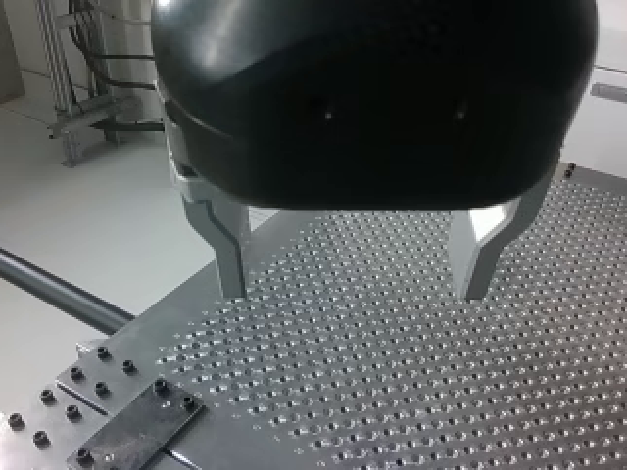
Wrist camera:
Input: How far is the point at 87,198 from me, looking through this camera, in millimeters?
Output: I'd estimate 2186 mm.
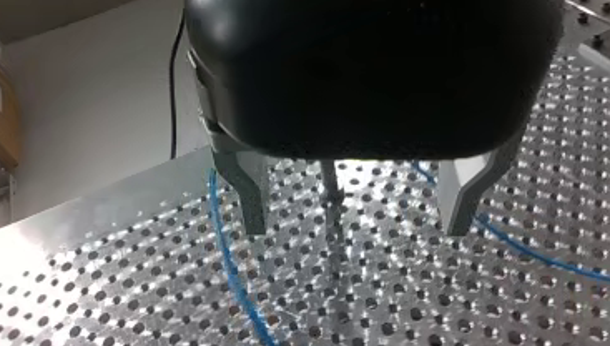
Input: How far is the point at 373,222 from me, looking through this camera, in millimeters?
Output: I'd estimate 359 mm.
